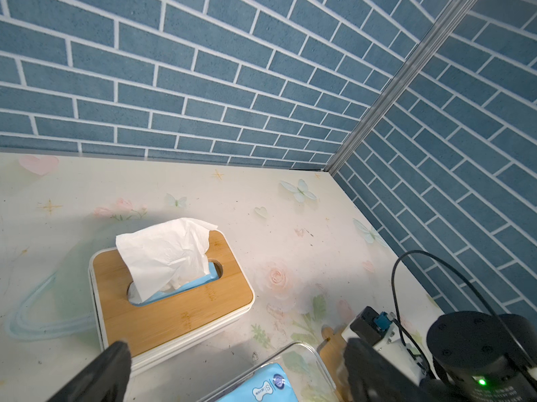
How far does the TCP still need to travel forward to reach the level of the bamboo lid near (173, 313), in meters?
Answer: ~0.113m.
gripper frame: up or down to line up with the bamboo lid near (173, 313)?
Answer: Down.
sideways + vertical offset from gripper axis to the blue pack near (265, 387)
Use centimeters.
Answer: Right by 3.0cm / down by 17.3cm.
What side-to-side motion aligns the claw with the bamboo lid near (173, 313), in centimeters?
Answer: Left by 7.0cm.
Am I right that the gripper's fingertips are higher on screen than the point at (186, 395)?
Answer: Yes.
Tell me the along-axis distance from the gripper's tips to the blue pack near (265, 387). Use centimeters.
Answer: ~7.4cm.
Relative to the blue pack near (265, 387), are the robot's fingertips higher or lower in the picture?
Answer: Higher.
